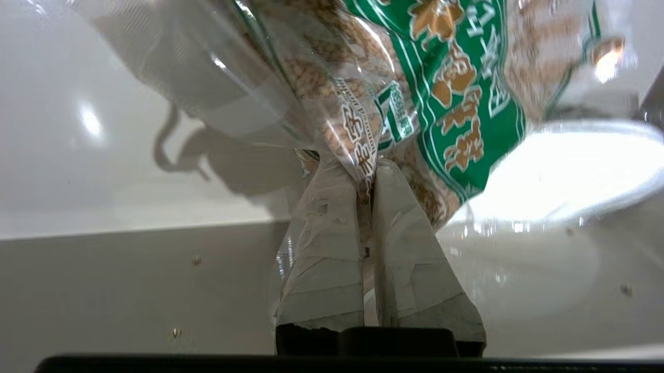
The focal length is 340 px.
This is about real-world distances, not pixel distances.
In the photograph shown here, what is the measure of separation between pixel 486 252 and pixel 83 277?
1.078 feet

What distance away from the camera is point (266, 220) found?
1.004 feet

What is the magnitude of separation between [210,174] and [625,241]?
356 millimetres

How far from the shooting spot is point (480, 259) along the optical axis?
275mm

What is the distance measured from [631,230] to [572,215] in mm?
50

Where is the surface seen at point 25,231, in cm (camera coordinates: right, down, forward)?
(-26.2, 3.7, 28.4)

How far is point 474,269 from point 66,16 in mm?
326

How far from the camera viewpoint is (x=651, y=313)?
23.5 cm

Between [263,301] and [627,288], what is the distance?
10.92 inches

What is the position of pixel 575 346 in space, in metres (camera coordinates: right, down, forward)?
(0.163, 0.106, 0.220)

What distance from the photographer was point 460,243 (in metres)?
0.288

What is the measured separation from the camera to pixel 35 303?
0.245 m

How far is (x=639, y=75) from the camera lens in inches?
9.55

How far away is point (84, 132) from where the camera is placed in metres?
0.236

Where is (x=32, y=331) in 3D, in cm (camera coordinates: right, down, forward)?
(-20.7, 9.9, 23.0)

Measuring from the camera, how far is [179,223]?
29.7 cm

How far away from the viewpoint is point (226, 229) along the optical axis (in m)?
0.302
